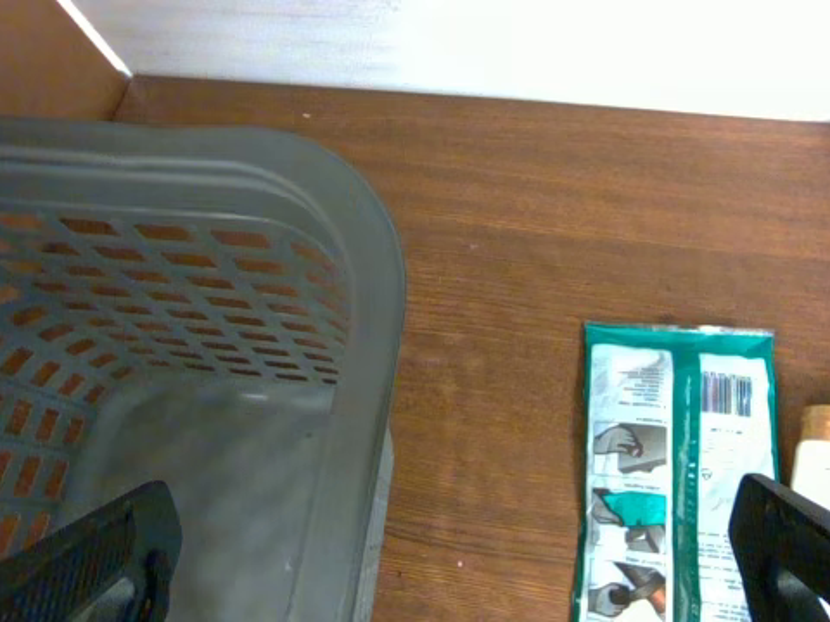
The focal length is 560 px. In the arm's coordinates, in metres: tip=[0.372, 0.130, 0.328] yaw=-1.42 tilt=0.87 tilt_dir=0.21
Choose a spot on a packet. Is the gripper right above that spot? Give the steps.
Packet: at (682, 380)
Going straight down, the gripper lands at: (488, 544)
Error right in the image ≈ 0.148 m
Error up in the image ≈ 0.115 m
Image right, in the arm's axes = (cos(yaw), sin(yaw)) = (cos(-1.42), sin(-1.42)) = (0.150, -0.989)
Image up, in the arm's axes = (-sin(yaw), cos(yaw)) = (0.989, 0.150)
Move = error right · image right + error up · image up = 0.148 · (0.150, -0.989) + 0.115 · (0.989, 0.150) = (0.136, -0.129) m
Target = tip + move = (0.372, 0.130) + (0.136, -0.129) = (0.508, 0.001) m
Length of the move = √(0.136² + (-0.129)²) = 0.187 m
Lined up (within 0.02 m)? 0.187 ≥ 0.02, so no
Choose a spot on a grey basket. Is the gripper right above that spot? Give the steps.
Grey basket: at (154, 268)
Going straight down, the gripper lands at: (488, 544)
Error right in the image ≈ -0.157 m
Error up in the image ≈ 0.120 m
Image right, in the arm's axes = (cos(yaw), sin(yaw)) = (cos(-1.42), sin(-1.42)) = (0.150, -0.989)
Image up, in the arm's axes = (-sin(yaw), cos(yaw)) = (0.989, 0.150)
Move = error right · image right + error up · image up = -0.157 · (0.150, -0.989) + 0.120 · (0.989, 0.150) = (0.095, 0.173) m
Target = tip + move = (0.372, 0.130) + (0.095, 0.173) = (0.467, 0.303) m
Length of the move = √(0.095² + 0.173²) = 0.197 m
Lined up (within 0.02 m)? 0.197 ≥ 0.02, so no
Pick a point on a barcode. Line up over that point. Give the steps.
Barcode: at (727, 389)
Going straight down, the gripper lands at: (488, 544)
Error right in the image ≈ 0.179 m
Error up in the image ≈ 0.107 m
Image right, in the arm's axes = (cos(yaw), sin(yaw)) = (cos(-1.42), sin(-1.42)) = (0.150, -0.989)
Image up, in the arm's axes = (-sin(yaw), cos(yaw)) = (0.989, 0.150)
Move = error right · image right + error up · image up = 0.179 · (0.150, -0.989) + 0.107 · (0.989, 0.150) = (0.133, -0.161) m
Target = tip + move = (0.372, 0.130) + (0.133, -0.161) = (0.505, -0.031) m
Length of the move = √(0.133² + (-0.161)²) = 0.209 m
Lined up before moving (within 0.02 m)? 0.209 ≥ 0.02, so no
